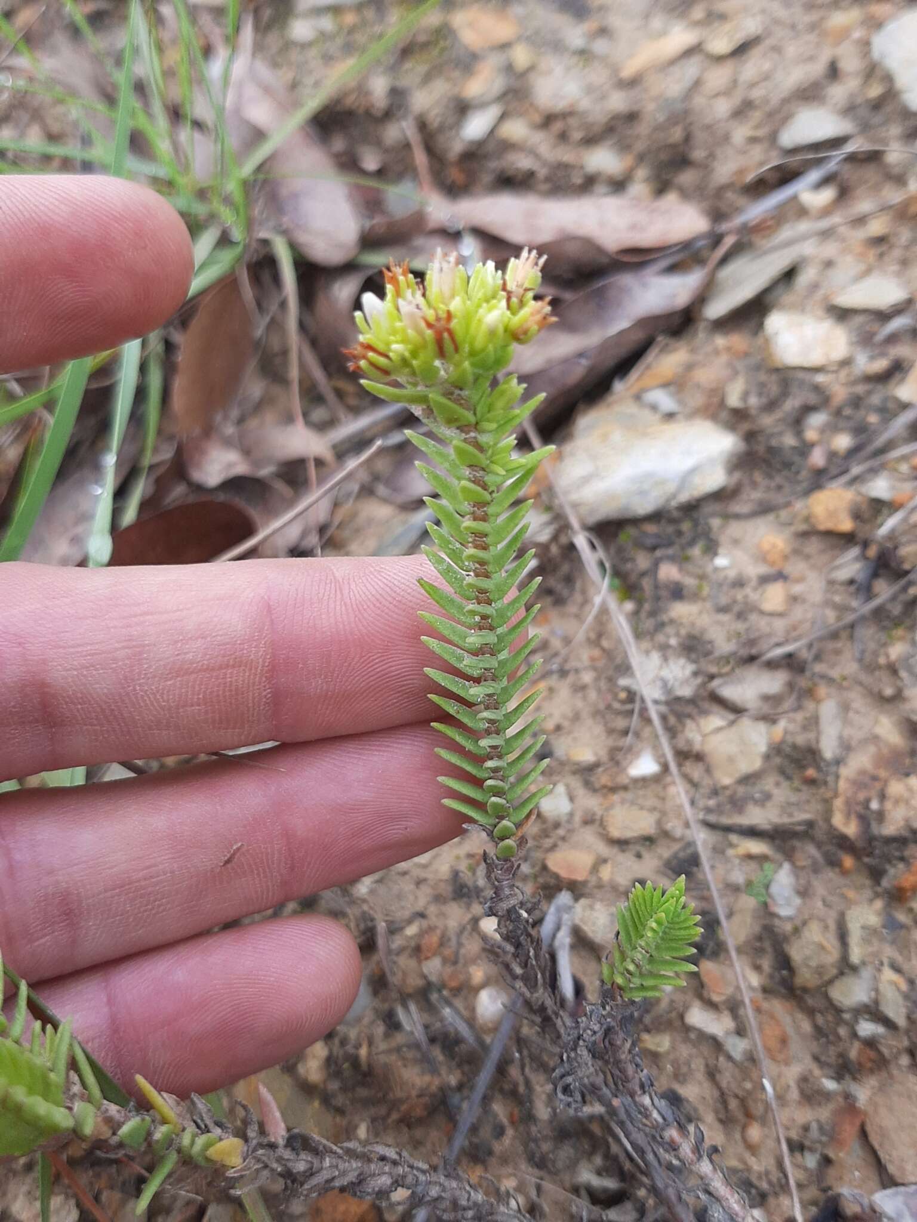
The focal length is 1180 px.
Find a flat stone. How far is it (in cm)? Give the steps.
Pixel: (642, 463)
Edge pixels: (554, 473), (740, 451)
Apparent size = sqrt((740 - 554)^2 + (473 - 451)^2) = 187 px
Physical size: about 2.2 cm
Depth = focal length * physical size / apparent size = 1180 * 2.2 / 187 = 13.9 cm
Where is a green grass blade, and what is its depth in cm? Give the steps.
Pixel: (115, 440)
Edge pixels: (93, 567), (135, 340)
Apparent size = sqrt((135 - 93)^2 + (567 - 340)^2) = 231 px
Physical size: about 3.0 cm
Depth = focal length * physical size / apparent size = 1180 * 3.0 / 231 = 15.3 cm
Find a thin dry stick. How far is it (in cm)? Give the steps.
Pixel: (297, 507)
Edge pixels: (212, 564), (380, 446)
Apparent size = sqrt((380 - 212)^2 + (564 - 446)^2) = 205 px
Physical size: about 2.5 cm
Depth = focal length * physical size / apparent size = 1180 * 2.5 / 205 = 14.4 cm
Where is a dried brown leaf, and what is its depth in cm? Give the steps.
Pixel: (575, 222)
Edge pixels: (430, 215), (707, 227)
Apparent size = sqrt((707 - 430)^2 + (227 - 215)^2) = 277 px
Physical size: about 3.6 cm
Depth = focal length * physical size / apparent size = 1180 * 3.6 / 277 = 15.3 cm
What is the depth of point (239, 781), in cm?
12.4
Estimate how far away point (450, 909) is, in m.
0.131
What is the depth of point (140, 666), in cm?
12.0
